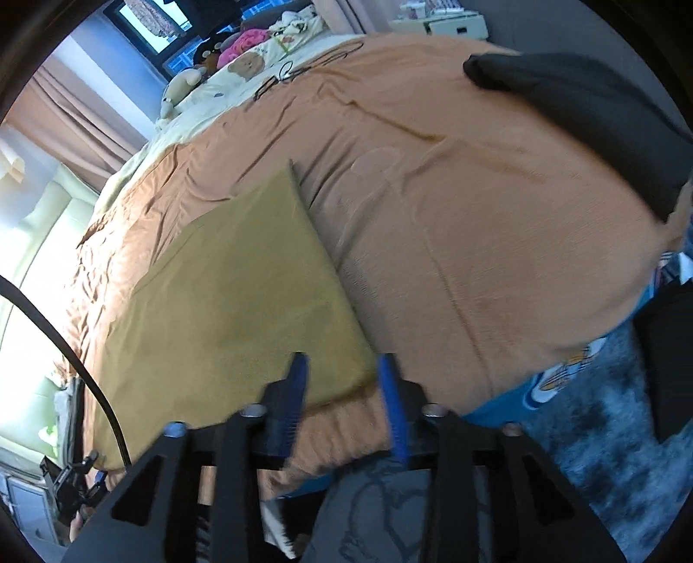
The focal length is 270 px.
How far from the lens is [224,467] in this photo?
52mm

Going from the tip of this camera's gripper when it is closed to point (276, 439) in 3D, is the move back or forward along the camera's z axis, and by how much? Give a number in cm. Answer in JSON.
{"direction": "back", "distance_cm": 6.2}

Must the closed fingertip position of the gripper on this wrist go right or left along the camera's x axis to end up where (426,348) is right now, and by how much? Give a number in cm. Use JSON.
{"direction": "right", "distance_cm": 5.3}

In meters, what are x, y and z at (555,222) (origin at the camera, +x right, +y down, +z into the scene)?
(0.158, -0.050, 0.153)

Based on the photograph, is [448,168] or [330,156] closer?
[448,168]

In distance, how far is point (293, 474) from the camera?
172mm

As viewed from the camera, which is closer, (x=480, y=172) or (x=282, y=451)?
(x=282, y=451)

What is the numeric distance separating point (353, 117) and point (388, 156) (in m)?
0.133

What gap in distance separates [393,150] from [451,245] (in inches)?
5.36

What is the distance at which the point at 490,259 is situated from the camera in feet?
0.542

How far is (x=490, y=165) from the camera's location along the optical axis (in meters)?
0.195

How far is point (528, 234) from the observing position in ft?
0.528

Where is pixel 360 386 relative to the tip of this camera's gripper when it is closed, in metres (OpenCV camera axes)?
(0.010, 0.028, 0.047)

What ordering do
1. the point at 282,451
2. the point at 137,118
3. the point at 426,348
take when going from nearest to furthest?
the point at 282,451 → the point at 426,348 → the point at 137,118

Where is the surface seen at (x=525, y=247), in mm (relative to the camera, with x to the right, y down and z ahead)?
(128, -30, 159)

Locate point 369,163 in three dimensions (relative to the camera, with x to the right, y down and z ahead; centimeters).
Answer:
(2.7, -13.1, 26.1)

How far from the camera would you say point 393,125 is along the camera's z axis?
0.279m

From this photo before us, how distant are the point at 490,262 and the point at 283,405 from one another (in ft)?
0.511

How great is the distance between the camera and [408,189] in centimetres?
22.1

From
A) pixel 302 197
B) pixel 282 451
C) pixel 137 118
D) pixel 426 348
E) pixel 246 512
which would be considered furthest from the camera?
pixel 137 118

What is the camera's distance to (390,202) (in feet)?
0.735

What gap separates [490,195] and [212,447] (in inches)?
9.05

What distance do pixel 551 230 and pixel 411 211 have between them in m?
0.113

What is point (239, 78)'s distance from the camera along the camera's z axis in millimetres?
1029

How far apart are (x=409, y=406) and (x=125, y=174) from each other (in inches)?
51.78

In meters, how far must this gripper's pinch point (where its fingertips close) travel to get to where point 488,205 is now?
0.158

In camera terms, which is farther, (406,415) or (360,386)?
(360,386)
